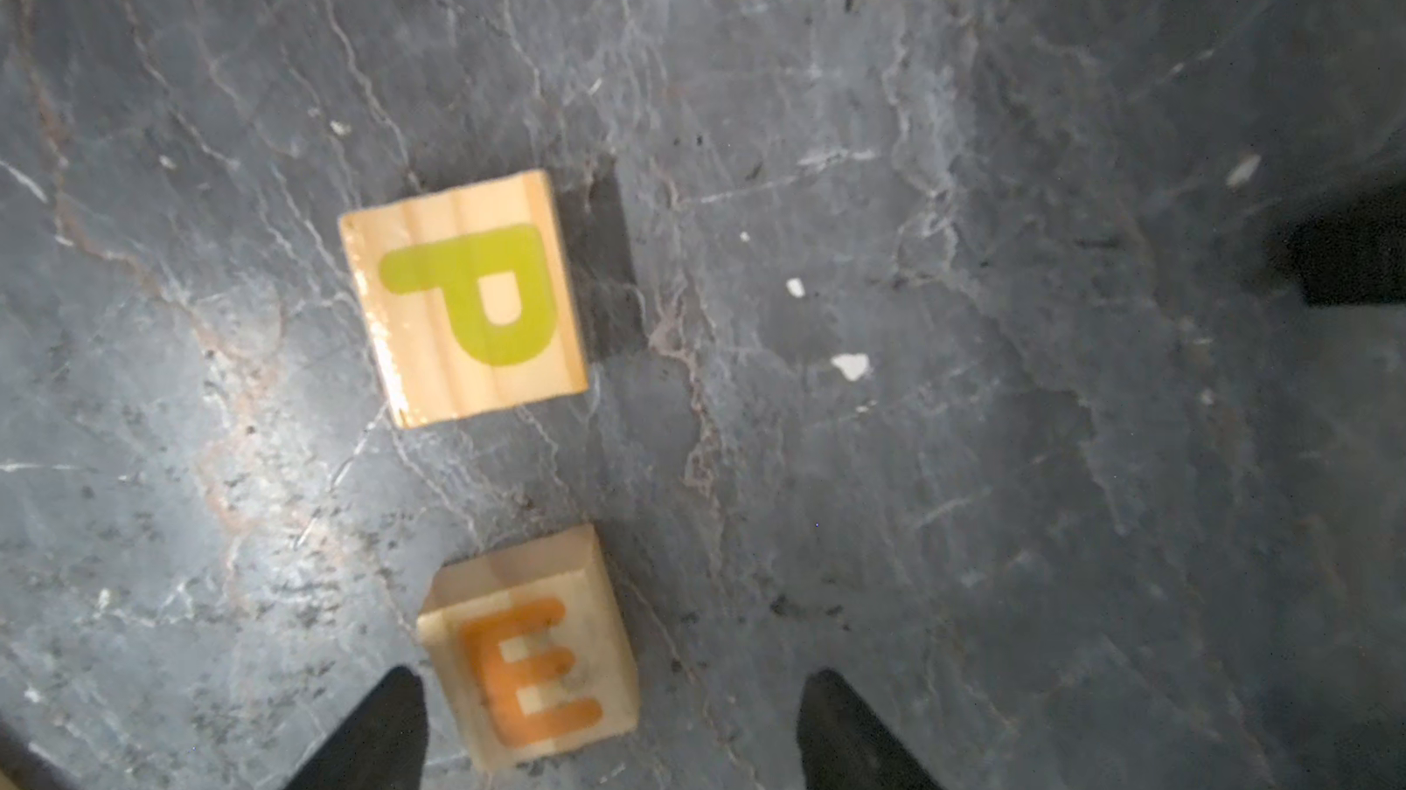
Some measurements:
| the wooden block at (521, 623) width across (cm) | 3.1 |
